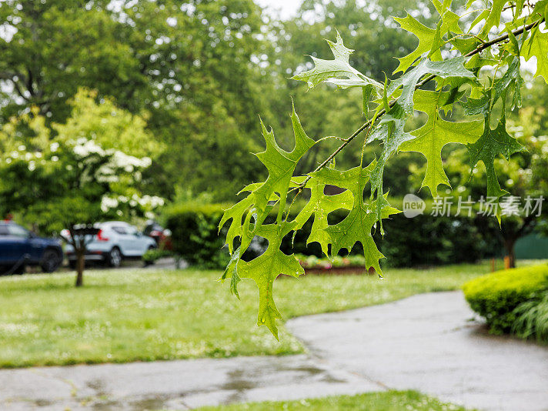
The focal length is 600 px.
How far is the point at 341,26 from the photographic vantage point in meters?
34.2

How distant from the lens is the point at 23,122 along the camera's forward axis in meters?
23.5

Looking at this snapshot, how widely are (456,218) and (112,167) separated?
34.8 feet

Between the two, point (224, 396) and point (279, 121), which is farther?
point (279, 121)

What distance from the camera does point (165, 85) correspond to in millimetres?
25873

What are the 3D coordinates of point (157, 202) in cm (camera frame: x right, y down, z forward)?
(-295, -7, 1505)

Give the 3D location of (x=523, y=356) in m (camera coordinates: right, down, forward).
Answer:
(2.85, 1.72, 6.85)

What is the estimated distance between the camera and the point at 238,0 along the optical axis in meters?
25.8

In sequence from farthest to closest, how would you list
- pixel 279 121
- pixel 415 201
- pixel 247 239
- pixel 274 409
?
pixel 279 121, pixel 415 201, pixel 274 409, pixel 247 239

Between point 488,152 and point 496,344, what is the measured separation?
7.17 m

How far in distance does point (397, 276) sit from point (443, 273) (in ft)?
4.86

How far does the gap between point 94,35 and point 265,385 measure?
19445 millimetres

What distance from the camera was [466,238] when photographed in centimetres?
1934

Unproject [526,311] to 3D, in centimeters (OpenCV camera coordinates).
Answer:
(335, 141, 799)

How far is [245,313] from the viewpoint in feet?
32.6

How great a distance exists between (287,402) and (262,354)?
205cm

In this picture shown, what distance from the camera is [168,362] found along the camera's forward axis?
685 cm

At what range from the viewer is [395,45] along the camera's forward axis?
32017mm

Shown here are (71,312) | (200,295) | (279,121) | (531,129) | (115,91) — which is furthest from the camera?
(279,121)

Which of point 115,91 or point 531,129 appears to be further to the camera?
point 115,91

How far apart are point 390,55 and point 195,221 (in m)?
16.9

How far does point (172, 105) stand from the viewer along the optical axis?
90.6 ft

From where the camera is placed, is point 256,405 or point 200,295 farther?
point 200,295
